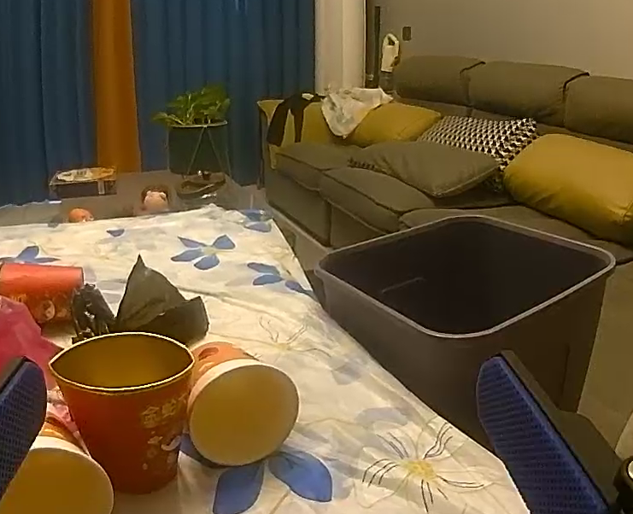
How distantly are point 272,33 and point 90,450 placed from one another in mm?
3541

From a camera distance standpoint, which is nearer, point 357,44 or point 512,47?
point 512,47

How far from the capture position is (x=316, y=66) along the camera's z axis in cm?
349.7

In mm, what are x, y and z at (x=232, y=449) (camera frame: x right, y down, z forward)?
(-50, 121, 311)

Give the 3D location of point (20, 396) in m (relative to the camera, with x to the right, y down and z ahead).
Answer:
(-0.060, 0.030, 0.094)

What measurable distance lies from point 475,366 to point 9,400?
0.33 m

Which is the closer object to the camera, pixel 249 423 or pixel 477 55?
pixel 249 423

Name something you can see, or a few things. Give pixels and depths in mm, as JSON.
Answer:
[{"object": "dark grey bin", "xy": [466, 283], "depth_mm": 627}, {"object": "black bag", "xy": [150, 304], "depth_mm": 365}, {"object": "upright red paper cup", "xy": [129, 411], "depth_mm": 259}, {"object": "tipped cup", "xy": [52, 500], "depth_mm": 224}]

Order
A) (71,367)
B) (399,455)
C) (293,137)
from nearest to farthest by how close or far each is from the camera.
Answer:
1. (71,367)
2. (399,455)
3. (293,137)

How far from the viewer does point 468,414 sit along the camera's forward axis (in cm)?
38.1

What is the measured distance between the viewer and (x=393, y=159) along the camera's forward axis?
221.3 cm

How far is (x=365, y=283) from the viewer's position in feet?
1.90

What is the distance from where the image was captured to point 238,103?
346.7 centimetres

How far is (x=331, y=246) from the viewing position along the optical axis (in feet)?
7.89

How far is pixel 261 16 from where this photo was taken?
3336 millimetres

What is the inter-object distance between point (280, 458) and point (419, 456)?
91 millimetres

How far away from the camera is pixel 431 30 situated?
9.832 feet

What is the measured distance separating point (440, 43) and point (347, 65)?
27.25 inches
